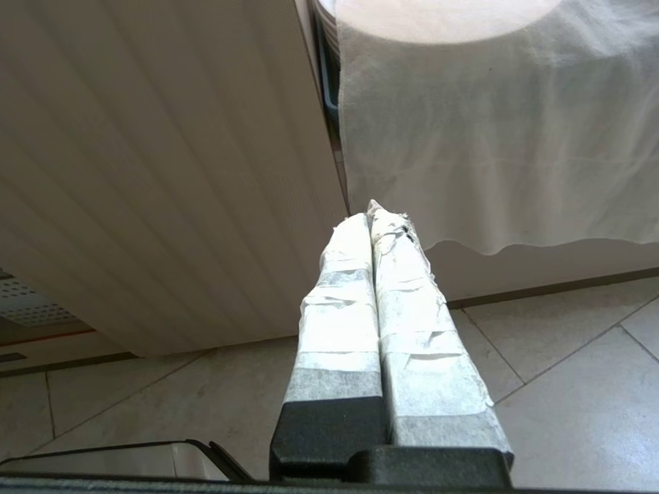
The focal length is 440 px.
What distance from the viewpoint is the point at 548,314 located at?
0.690 meters

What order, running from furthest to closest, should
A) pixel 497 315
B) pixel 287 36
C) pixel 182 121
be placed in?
pixel 497 315 > pixel 182 121 > pixel 287 36

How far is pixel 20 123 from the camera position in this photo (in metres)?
0.340

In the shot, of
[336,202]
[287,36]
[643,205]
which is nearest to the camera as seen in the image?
[287,36]

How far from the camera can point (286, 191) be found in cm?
43.1

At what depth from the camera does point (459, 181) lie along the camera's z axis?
17.62 inches

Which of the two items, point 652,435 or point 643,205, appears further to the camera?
point 652,435

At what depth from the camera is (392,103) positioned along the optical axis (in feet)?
1.244

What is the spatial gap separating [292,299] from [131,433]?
381 mm

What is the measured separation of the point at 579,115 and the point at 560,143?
0.096ft

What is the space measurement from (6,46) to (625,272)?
78.4 centimetres

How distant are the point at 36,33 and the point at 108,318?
43.2cm

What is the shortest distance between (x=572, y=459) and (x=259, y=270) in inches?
19.13

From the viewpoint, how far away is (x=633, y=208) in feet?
1.631

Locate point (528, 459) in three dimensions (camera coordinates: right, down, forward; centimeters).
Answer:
(27.0, 28.8, 58.5)

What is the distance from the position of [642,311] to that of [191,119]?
702 millimetres

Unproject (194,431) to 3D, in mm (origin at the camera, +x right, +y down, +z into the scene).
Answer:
(-218, 297, 704)

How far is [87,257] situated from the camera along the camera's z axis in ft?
1.651

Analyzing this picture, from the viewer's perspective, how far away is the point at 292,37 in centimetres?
30.3

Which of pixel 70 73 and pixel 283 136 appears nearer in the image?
pixel 70 73

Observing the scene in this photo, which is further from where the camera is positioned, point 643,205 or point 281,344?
point 281,344

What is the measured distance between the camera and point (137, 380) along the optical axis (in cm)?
77.5

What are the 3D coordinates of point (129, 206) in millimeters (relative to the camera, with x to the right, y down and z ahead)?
(-199, -40, 435)
